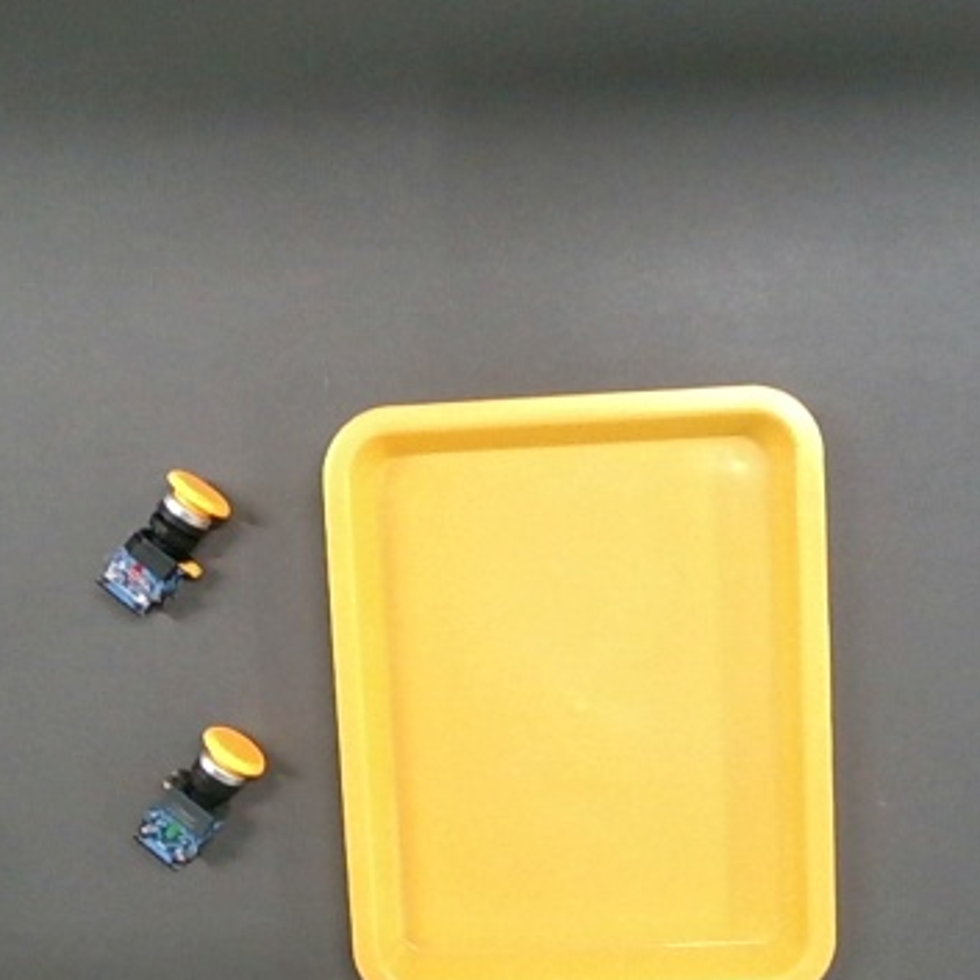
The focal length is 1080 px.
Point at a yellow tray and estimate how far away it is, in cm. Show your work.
Location: (578, 698)
Opposite edges: (337, 716), (830, 691)
Size in the image = sqrt((830 - 337)^2 + (716 - 691)^2) = 494 px
Real size: about 26.8 cm
Depth = focal length * real size / size in the image = 1080 * 26.8 / 494 = 58.6 cm
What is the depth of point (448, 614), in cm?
60.7
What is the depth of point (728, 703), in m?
0.599
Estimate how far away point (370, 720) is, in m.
0.601
